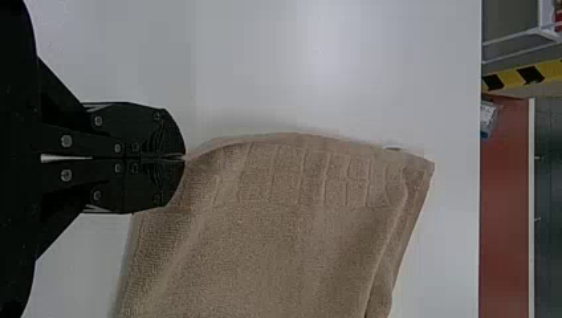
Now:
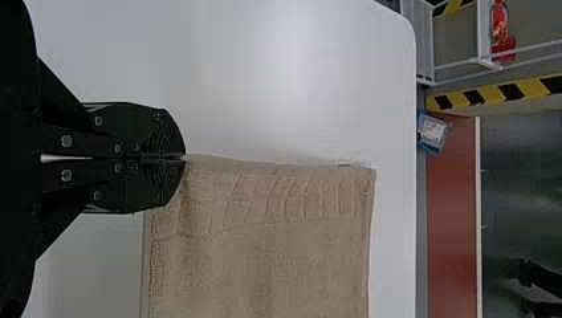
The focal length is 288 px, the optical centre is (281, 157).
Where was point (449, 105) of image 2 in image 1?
[500, 85]
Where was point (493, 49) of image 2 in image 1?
[557, 17]
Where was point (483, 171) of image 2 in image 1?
[537, 158]
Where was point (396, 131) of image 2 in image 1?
[458, 99]
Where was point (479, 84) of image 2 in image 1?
[537, 59]
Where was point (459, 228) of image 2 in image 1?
[509, 220]
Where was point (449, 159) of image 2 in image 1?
[499, 145]
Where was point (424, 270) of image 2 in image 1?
hidden
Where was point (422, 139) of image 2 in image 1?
hidden
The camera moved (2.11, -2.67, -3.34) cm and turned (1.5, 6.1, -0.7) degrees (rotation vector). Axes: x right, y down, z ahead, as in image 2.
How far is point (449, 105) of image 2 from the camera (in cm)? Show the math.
Same point in image 1: (500, 85)
Lens distortion: small
With the camera's turn undone = (500, 85) rotated by (-1.5, -6.1, 0.7) degrees = (455, 100)
Parallax in x = 455 − 449 = 6 px, too small to triangulate
Depth ≈ 193.3 cm
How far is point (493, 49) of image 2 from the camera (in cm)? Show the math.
Same point in image 1: (557, 17)
Lens distortion: small
With the camera's turn undone = (557, 17) rotated by (-1.5, -6.1, 0.7) degrees = (502, 41)
Parallax in x = 502 − 493 = 9 px, too small to triangulate
Depth ≈ 151.2 cm
